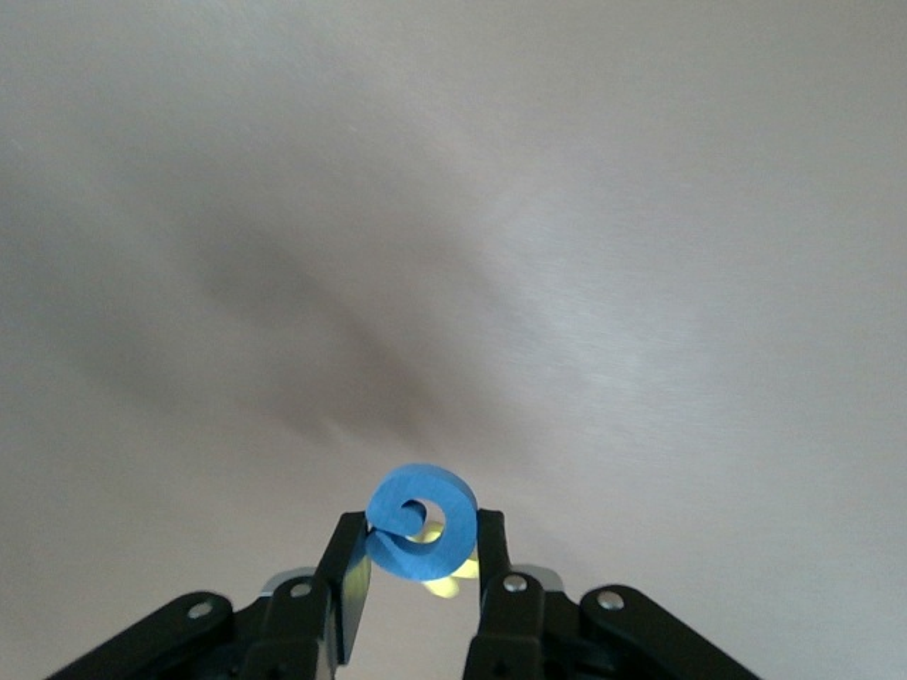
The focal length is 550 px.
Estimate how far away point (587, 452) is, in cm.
22.7
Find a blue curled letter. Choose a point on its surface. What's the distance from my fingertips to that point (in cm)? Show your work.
Where the fingertips would meet: at (420, 541), depth ≈ 16.4 cm
Blue curled letter: at (394, 510), depth ≈ 15.4 cm
Forward = object depth - fingertip depth = 15.4 - 16.4 = -1.0 cm
Right of the fingertips ≈ -0.7 cm
Down from the fingertips ≈ -1.2 cm
Distance = √(forward² + right² + down²) = √((-1.0)² + (-0.7)² + (-1.2)²) = 1.7 cm
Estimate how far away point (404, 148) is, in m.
0.210
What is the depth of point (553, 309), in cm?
21.9
